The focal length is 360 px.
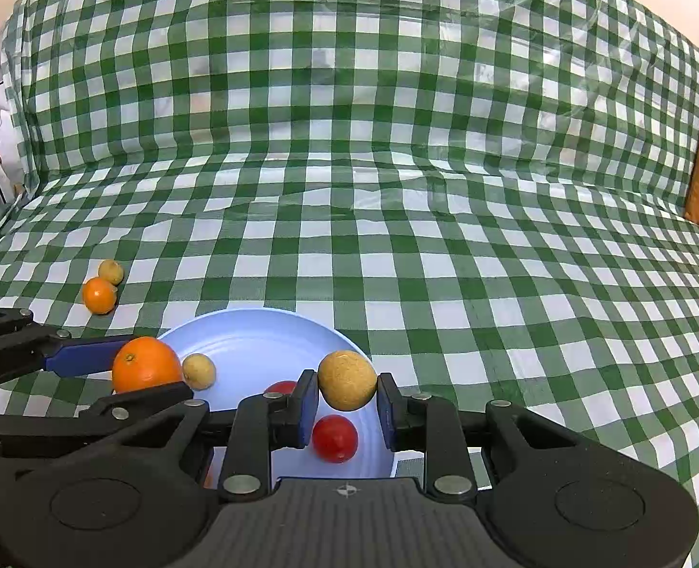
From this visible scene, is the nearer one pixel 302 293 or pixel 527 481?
pixel 527 481

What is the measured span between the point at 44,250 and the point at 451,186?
0.554 meters

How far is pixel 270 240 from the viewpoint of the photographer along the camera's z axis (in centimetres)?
37.6

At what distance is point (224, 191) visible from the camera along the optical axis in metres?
0.439

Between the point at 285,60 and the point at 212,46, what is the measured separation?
0.114 meters

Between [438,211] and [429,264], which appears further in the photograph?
[438,211]

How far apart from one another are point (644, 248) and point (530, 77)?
0.337 metres

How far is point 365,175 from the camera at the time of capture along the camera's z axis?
469mm

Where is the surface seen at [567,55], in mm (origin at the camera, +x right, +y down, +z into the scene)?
(372, -394, 436)

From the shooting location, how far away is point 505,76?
1.517ft

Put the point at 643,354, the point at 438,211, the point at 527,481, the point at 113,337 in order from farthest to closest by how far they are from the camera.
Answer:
the point at 438,211 → the point at 643,354 → the point at 113,337 → the point at 527,481

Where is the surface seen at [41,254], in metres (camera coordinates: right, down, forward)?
(-0.400, -0.043, 0.337)

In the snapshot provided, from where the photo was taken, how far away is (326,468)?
0.212m

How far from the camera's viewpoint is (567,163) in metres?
0.536

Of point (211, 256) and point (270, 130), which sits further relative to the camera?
point (270, 130)

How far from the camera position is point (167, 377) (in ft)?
0.500

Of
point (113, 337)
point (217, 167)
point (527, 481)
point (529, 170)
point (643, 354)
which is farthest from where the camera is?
point (529, 170)

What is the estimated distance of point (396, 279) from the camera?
34.8 centimetres

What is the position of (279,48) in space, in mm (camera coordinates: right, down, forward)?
(-100, -344, 436)

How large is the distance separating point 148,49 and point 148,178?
8.23 inches

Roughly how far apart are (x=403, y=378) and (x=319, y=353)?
69mm

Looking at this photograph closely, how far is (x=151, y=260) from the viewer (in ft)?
1.137

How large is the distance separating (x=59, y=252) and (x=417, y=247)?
441 mm
